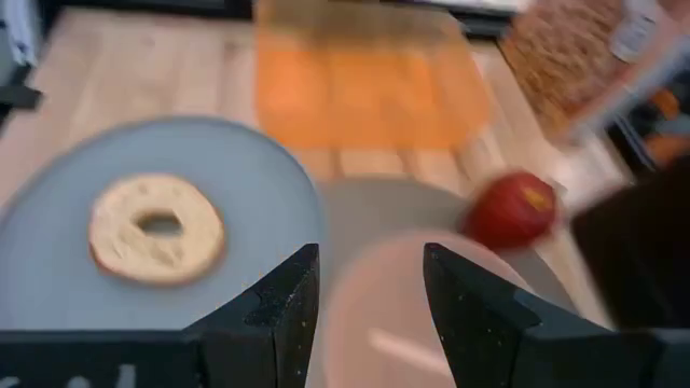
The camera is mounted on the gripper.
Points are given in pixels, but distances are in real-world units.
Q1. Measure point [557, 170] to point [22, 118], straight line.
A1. 60 centimeters

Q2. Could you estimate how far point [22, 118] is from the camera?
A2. 34 centimeters

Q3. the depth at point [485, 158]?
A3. 42 centimeters

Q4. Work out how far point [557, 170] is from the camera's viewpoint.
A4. 43 centimeters

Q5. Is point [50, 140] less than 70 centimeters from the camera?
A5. Yes

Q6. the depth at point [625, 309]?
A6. 32 centimeters

